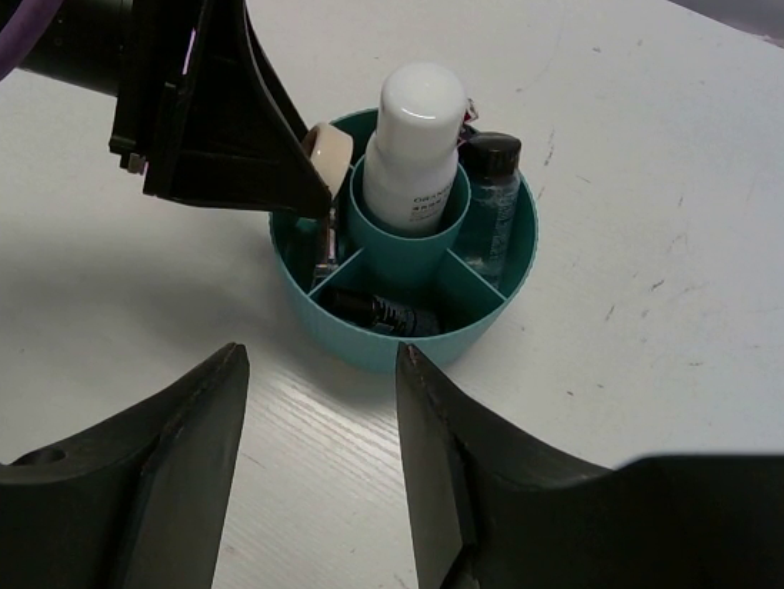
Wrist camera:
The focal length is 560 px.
**Before the grasp: does the white bottle fit within a 2.6 centimeters grip aperture? (Y/N)**
N

**How long is the white bottle physically in cm? Reply in plain English.**
close to 8 centimeters

**Work out how far the white bottle is from the camera's viewpoint. Report lengths in cm. Reply in plain English.**
24 centimeters, roughly.

